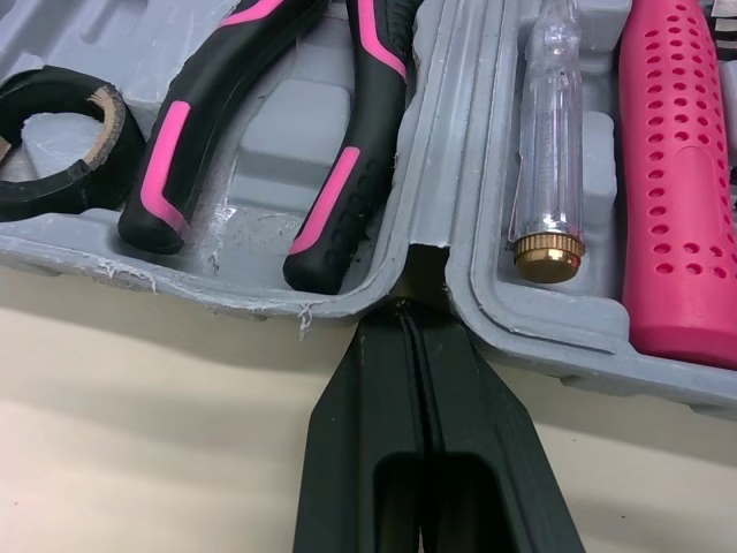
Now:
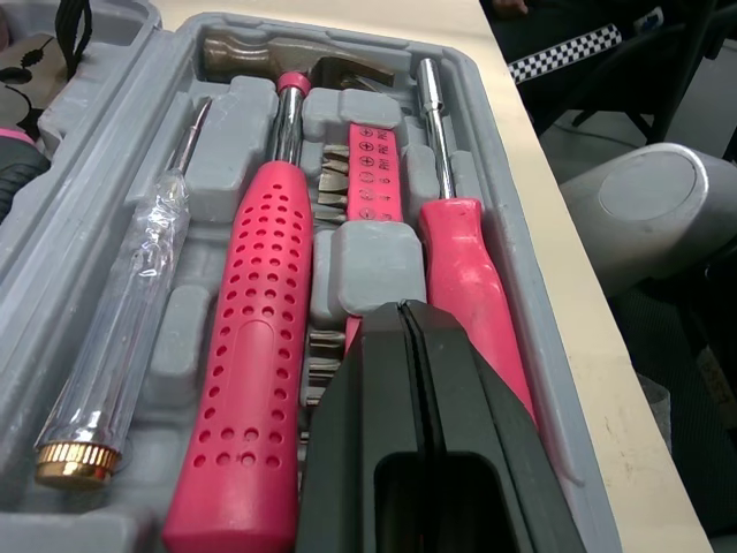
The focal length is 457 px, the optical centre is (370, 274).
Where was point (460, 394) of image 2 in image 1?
on the gripper
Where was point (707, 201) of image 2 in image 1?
out of view
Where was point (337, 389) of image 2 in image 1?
on the gripper
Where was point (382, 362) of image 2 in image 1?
on the gripper
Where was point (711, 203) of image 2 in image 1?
out of view
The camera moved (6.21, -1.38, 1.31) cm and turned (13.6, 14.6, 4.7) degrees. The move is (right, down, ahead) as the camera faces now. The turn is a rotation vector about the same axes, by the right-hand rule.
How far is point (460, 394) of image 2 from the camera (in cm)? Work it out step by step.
Same point in image 1: it moves with the camera, so can't triangulate
Depth by eye ≈ 6.3 cm
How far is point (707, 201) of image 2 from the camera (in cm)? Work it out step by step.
Same point in image 1: out of view, so can't triangulate
Depth by eye ≈ 26.7 cm
